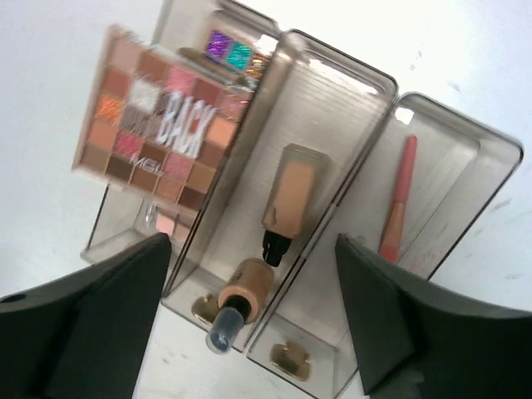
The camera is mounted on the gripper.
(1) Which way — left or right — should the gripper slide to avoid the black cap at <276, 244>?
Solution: Left
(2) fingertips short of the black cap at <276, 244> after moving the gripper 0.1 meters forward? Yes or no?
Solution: No
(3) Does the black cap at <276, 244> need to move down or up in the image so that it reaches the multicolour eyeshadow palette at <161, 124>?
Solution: Up
